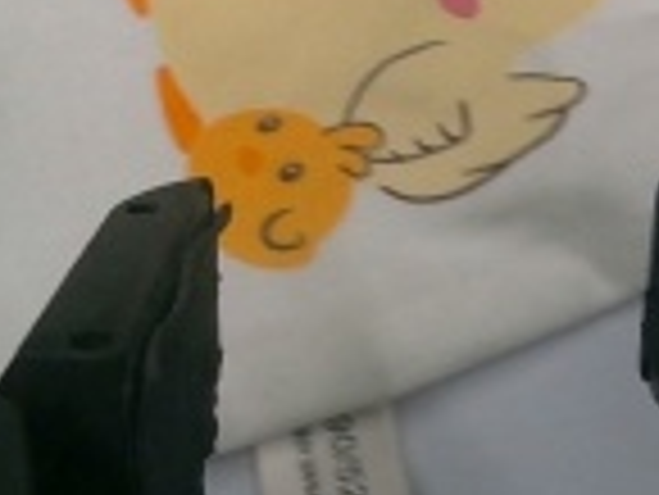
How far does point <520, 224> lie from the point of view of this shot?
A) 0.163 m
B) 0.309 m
A

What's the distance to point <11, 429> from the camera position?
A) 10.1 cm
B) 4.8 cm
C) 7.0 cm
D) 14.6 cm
C

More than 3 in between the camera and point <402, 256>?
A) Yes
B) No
A

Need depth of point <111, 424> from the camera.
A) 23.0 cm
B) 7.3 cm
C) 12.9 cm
B

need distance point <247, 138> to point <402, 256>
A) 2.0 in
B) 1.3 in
B

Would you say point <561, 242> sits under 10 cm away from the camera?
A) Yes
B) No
B

